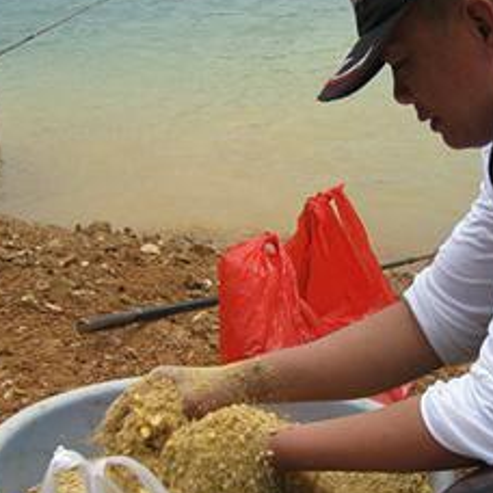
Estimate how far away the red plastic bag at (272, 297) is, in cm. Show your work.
Opposite edges: (265, 233), (265, 353)
True size: about 30.3 cm
Apparent size = 353 - 233 = 120 px
Focal length: about 1140 px
Depth = focal length * true size / apparent size = 1140 * 30.3 / 120 = 287.9 cm
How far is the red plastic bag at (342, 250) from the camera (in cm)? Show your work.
Opposite edges: (305, 202), (362, 317)
True size: about 33.6 cm
Apparent size = sqrt((362 - 305)^2 + (317 - 202)^2) = 128 px
Depth = focal length * true size / apparent size = 1140 * 33.6 / 128 = 299.2 cm
